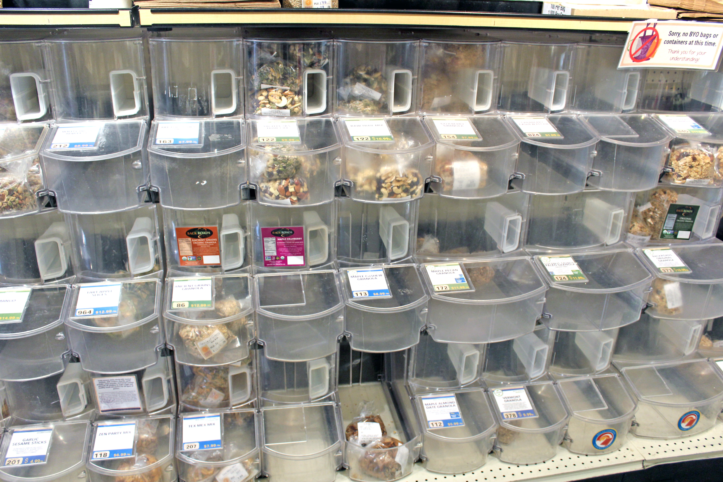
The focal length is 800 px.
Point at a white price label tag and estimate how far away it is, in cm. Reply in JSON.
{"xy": [369, 130], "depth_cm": 188.8}
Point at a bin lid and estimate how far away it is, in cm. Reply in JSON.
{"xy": [596, 270], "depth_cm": 209.2}
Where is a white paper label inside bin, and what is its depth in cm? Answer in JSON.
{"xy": [455, 128], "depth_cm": 193.7}
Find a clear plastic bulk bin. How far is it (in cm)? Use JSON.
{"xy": [594, 292], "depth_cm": 202.5}
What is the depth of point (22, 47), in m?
1.792
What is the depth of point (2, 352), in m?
1.888
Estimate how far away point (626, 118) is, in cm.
207.3
